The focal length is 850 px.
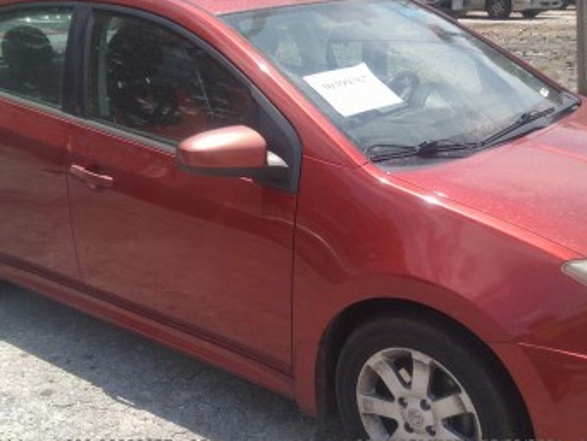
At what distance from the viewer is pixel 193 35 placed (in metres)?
3.15

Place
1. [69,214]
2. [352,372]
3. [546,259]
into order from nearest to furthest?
1. [546,259]
2. [352,372]
3. [69,214]

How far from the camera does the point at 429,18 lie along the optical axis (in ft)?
12.7

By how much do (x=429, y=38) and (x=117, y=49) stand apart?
130cm

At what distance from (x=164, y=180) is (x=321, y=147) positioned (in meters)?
0.69

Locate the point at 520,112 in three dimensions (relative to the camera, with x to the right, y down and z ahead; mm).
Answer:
(905, -429, 3349)

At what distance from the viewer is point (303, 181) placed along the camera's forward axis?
2.78 m

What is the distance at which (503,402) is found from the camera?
244 centimetres

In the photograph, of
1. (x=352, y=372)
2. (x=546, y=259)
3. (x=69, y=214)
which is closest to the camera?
(x=546, y=259)

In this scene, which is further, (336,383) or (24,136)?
(24,136)

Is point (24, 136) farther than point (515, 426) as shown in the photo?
Yes

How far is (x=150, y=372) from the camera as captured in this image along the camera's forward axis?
12.1ft

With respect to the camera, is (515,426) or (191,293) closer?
(515,426)

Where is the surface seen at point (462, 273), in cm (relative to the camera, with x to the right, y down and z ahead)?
(49, 15, 242)

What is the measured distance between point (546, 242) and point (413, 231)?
1.28ft

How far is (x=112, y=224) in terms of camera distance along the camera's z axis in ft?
11.1

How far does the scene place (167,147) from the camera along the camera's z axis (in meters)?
3.19

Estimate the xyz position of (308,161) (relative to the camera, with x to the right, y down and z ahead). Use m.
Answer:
(0.05, -0.19, 2.78)

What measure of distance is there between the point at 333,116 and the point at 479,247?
2.43 ft

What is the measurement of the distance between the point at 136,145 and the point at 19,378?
1.20m

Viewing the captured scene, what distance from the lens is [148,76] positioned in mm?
3317

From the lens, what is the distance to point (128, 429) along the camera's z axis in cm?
329

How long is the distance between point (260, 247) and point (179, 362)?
109 cm
